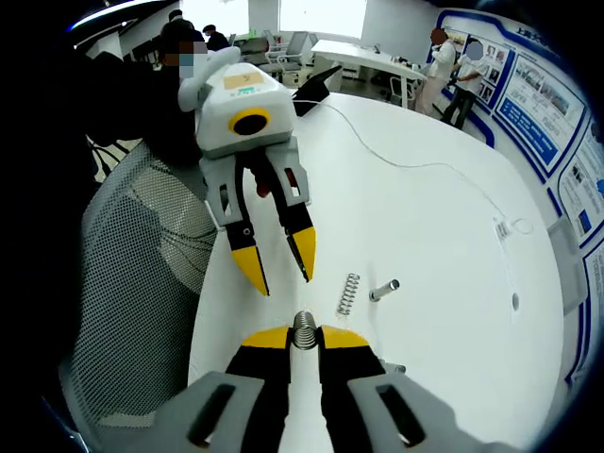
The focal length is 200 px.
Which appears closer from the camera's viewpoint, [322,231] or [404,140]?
[322,231]

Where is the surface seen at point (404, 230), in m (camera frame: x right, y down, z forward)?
(0.158, -0.004, 0.291)

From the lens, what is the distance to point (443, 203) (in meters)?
0.331

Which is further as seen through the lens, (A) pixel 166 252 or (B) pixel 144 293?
(A) pixel 166 252

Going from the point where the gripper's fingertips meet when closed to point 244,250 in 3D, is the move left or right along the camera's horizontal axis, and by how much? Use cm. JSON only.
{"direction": "left", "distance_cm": 5.4}

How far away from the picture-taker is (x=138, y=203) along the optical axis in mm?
189

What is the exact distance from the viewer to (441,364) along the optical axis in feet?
0.609

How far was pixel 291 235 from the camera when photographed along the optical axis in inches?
6.52

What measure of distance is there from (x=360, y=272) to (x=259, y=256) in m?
0.149

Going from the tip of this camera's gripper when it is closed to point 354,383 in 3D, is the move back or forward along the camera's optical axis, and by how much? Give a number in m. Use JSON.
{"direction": "back", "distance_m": 0.075}

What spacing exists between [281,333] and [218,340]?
0.164 meters

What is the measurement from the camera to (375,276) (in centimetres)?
25.2

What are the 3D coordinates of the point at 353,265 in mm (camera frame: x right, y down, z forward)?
(64, 44, 259)

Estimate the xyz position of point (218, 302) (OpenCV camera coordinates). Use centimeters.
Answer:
(-11.0, 8.8, 22.3)

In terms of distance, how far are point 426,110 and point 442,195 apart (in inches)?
86.85

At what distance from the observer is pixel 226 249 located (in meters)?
0.261

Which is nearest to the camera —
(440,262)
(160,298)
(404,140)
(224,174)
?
(224,174)

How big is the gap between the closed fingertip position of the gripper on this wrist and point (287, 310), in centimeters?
10.8

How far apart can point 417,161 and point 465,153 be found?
299mm

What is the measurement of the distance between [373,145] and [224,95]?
389mm

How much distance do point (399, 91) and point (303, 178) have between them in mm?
2305

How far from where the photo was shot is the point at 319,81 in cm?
45.5

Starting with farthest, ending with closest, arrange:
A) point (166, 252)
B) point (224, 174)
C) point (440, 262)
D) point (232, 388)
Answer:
point (440, 262) → point (166, 252) → point (224, 174) → point (232, 388)

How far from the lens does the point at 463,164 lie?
42.2 centimetres

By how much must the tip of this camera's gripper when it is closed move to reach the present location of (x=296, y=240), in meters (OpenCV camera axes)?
(-0.011, -0.056, 0.040)

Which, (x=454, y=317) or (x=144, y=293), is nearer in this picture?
(x=144, y=293)

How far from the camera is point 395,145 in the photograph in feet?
1.355
